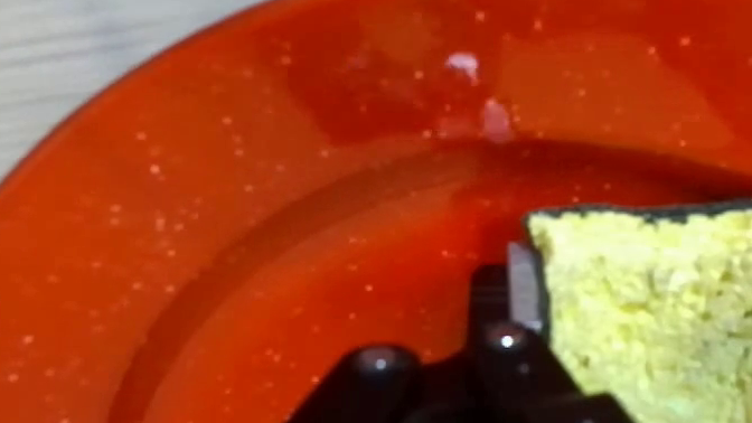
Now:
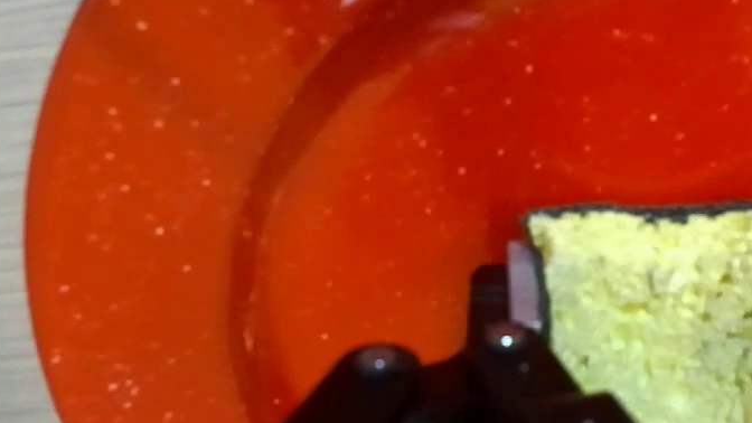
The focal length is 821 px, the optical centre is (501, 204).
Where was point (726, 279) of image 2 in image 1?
moved
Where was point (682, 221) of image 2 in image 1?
moved
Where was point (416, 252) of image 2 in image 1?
out of view
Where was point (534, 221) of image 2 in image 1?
moved
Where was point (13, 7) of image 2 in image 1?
out of view
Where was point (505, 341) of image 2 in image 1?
on the gripper
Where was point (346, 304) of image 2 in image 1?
out of view
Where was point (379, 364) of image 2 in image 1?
on the gripper
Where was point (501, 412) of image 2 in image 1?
on the gripper
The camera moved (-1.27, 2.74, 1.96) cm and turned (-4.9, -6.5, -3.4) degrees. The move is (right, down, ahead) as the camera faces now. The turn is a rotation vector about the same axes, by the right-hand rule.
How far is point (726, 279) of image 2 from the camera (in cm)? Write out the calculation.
Match in image 1: it moved, so can't triangulate
Depth: about 15.1 cm
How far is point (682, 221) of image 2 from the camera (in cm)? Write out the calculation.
Match in image 1: it moved, so can't triangulate
Depth: about 15.1 cm
